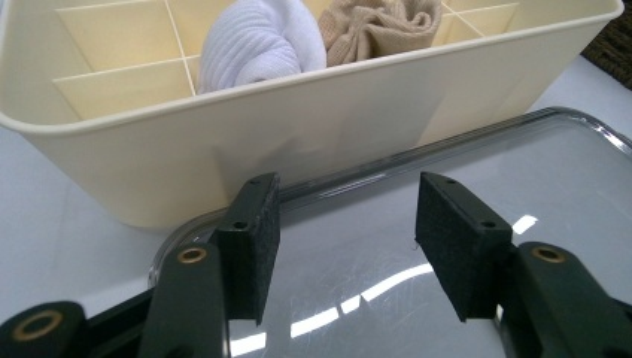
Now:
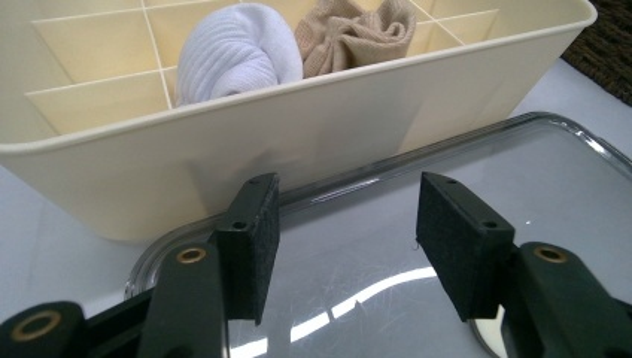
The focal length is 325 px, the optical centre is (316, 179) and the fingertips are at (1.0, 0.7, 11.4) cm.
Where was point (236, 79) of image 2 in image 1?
[261, 67]
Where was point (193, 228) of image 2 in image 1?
[214, 217]
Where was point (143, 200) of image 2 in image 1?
[169, 186]
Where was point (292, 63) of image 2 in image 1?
[316, 52]
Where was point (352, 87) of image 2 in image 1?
[378, 76]
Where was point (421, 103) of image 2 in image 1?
[442, 95]
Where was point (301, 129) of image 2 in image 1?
[325, 118]
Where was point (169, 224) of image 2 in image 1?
[192, 211]
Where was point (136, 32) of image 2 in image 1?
[158, 21]
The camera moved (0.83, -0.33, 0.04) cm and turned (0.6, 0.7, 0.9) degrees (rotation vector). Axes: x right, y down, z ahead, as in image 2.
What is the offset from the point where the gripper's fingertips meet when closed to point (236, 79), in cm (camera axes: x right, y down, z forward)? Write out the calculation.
Match in image 1: (261, 67)
Lens distortion: small
Without the rotation = (261, 67) rotated by (-0.6, -0.7, -0.9) degrees = (255, 71)
Parallax in x = 255 − 236 = 19 px
Pixels from centre = 255 − 316 = -61 px
Depth = (focal length × move right − pixels from centre × move ahead) ÷ parallax = (325 × 0.83 − (-61) × 0.04) ÷ 19 = (269.75 − (-2.44)) ÷ 19 = 272.19 ÷ 19 = 14.3 cm
Right of the camera = (x − centre x) × depth ÷ focal length = (236 − 316) × 14.3 ÷ 325 = -3.5 cm
Down from the camera = (y − centre y) × depth ÷ focal length = (79 − 179) × 14.3 ÷ 325 = -4.4 cm
From the fingertips = (right, down, depth) − fingertips = (-3.5, -4.4, 14.3) − (1.0, 0.7, 11.4) = (-4.5, -5.1, 2.9) cm
Between the fingers? no
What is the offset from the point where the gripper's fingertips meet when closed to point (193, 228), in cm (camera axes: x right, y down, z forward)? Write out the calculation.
Match in image 1: (214, 217)
Lens distortion: small
Without the rotation = (214, 217) rotated by (-0.6, -0.7, -0.9) degrees = (210, 222)
Parallax in x = 210 − 193 = 17 px
Pixels from centre = 210 − 316 = -106 px
Depth = (focal length × move right − pixels from centre × move ahead) ÷ parallax = (325 × 0.83 − (-106) × 0.04) ÷ 17 = (269.75 − (-4.24)) ÷ 17 = 273.99 ÷ 17 = 16.1 cm
Right of the camera = (x − centre x) × depth ÷ focal length = (193 − 316) × 16.1 ÷ 325 = -6.1 cm
Down from the camera = (y − centre y) × depth ÷ focal length = (228 − 179) × 16.1 ÷ 325 = 2.4 cm
From the fingertips = (right, down, depth) − fingertips = (-6.1, 2.4, 16.1) − (1.0, 0.7, 11.4) = (-7.1, 1.7, 4.7) cm
Between the fingers? no
